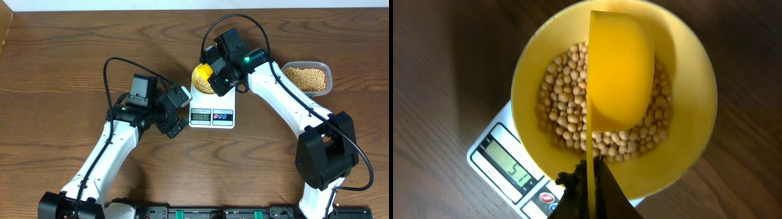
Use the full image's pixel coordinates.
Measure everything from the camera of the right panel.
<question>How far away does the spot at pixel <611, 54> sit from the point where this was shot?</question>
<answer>3.8 in</answer>
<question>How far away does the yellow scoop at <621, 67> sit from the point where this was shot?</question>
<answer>3.8 in</answer>
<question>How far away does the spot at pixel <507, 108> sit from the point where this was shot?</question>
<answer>7.3 in</answer>
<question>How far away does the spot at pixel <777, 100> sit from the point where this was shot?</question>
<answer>7.2 in</answer>
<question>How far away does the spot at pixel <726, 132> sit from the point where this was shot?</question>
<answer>7.4 in</answer>
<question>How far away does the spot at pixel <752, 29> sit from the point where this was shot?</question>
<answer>7.1 in</answer>
